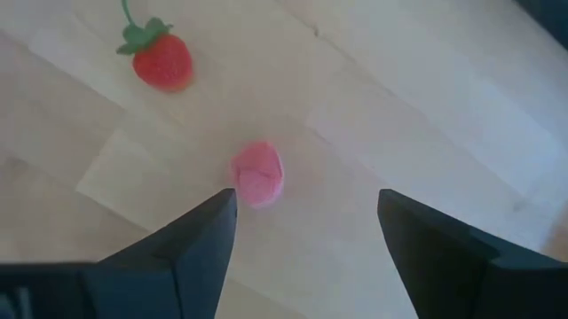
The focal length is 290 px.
Q: If the strawberry at (163,58) were picked up and set down at the pinker pc, which way would it have moved across the image: left or right?
A: right
Q: On screen, must the pinker pc move down or up to reach the strawberry at (163,58)?
A: up
